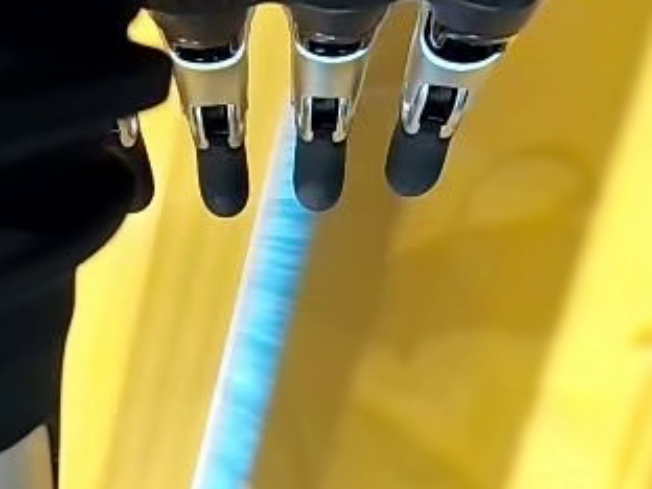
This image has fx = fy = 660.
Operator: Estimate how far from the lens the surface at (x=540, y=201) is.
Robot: 51.0 centimeters
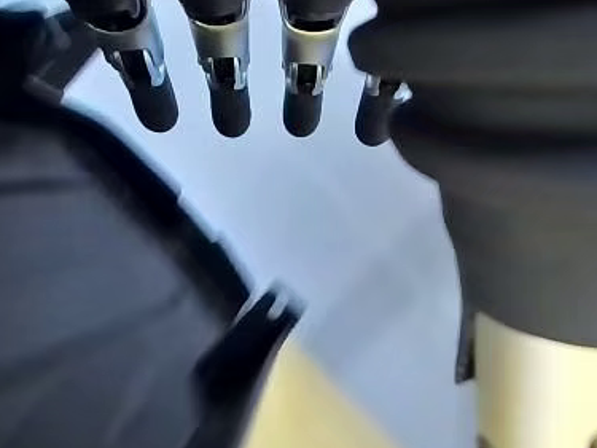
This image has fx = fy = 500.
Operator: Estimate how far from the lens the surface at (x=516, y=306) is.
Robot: 7.4 centimeters
